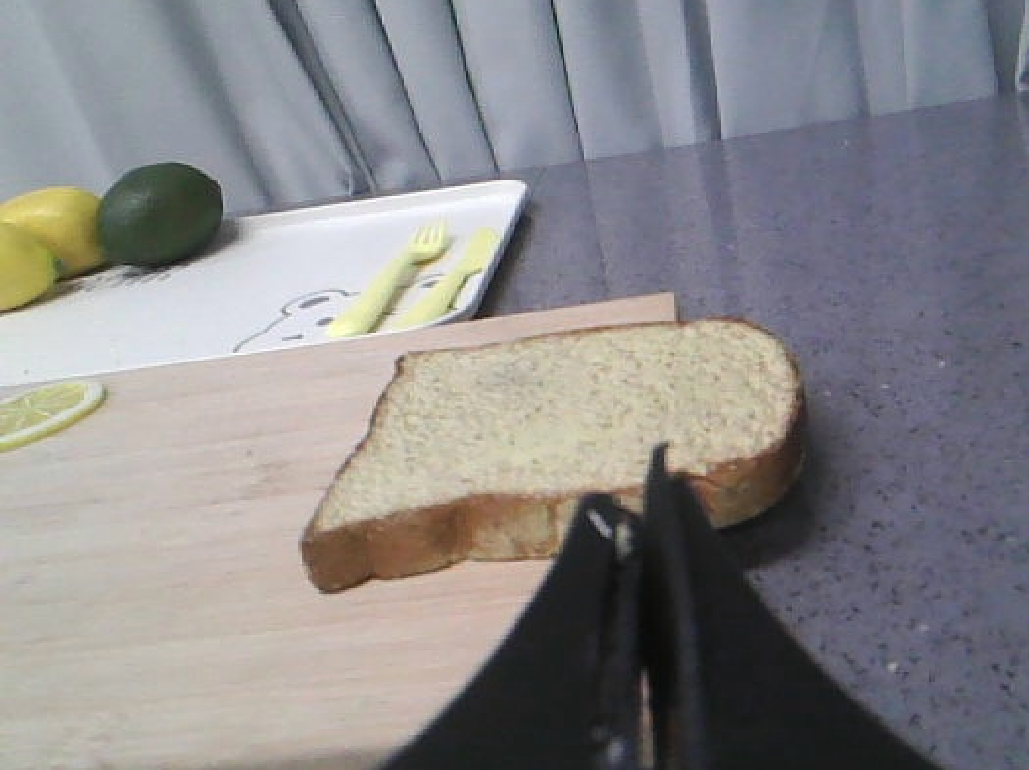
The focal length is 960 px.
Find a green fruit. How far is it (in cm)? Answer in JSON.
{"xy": [163, 208], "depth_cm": 63.6}
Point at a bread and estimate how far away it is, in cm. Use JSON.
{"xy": [481, 453], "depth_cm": 28.5}
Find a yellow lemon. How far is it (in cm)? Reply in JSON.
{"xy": [59, 214], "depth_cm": 64.3}
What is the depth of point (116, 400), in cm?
41.7
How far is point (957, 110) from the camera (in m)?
0.720
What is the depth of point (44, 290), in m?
0.627
